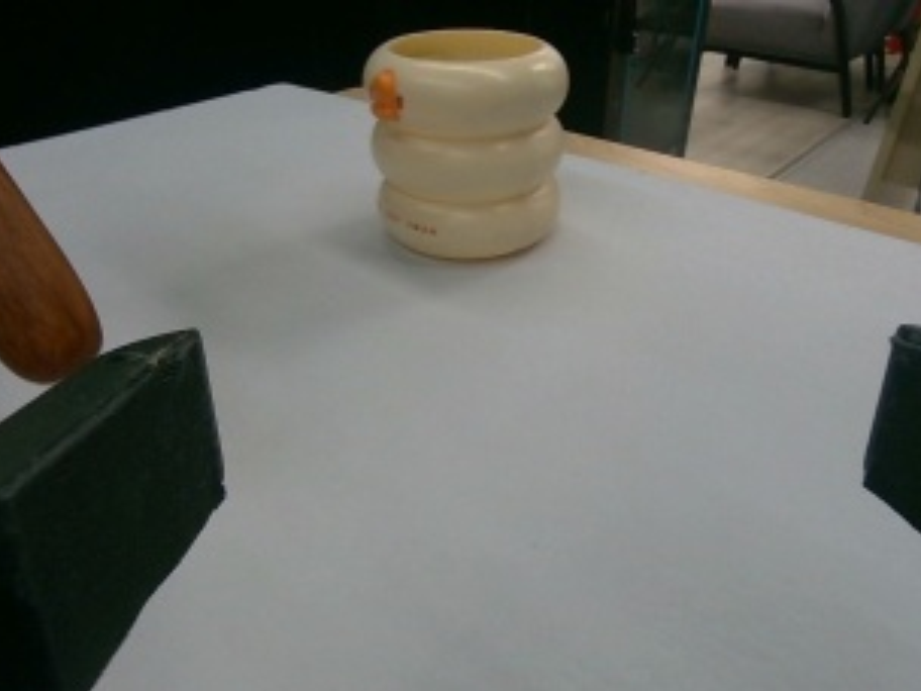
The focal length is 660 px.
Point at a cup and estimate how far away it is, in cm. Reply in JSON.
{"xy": [468, 86], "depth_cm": 29.4}
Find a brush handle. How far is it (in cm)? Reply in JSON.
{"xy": [25, 295], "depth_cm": 17.1}
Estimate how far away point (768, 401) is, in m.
0.260
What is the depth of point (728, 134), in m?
2.811
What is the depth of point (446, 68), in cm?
29.4
